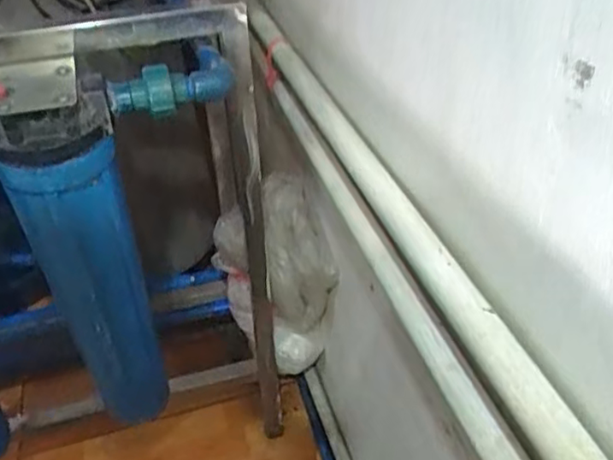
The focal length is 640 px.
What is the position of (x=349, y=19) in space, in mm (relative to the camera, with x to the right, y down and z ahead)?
(52, -257, 779)

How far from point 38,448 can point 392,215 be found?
1.073 m

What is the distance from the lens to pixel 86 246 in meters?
0.732

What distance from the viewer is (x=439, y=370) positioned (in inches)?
21.82

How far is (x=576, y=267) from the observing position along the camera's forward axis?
39.6 centimetres

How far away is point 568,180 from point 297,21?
1.991 feet

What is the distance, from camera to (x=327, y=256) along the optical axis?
1001 millimetres

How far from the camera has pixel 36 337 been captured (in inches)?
53.80

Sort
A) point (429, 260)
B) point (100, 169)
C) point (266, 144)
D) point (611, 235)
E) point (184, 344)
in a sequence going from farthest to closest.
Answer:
point (184, 344) → point (266, 144) → point (100, 169) → point (429, 260) → point (611, 235)

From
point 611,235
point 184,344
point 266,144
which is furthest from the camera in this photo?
point 184,344

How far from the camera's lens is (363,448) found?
1.120 m

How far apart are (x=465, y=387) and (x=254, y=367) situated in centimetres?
71.4

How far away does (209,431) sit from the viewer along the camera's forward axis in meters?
1.351

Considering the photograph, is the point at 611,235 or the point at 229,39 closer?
the point at 611,235

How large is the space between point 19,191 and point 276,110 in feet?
1.734

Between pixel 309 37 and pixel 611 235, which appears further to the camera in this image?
pixel 309 37

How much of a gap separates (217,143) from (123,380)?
0.441m

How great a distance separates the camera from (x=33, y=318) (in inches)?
53.01

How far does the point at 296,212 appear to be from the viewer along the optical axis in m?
1.037

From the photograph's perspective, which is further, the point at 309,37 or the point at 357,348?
the point at 357,348

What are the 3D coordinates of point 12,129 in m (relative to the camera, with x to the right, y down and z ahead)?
(-0.295, -0.101, 0.641)

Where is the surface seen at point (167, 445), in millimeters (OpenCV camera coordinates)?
(-290, 448, 1333)

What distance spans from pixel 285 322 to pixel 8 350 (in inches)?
26.06
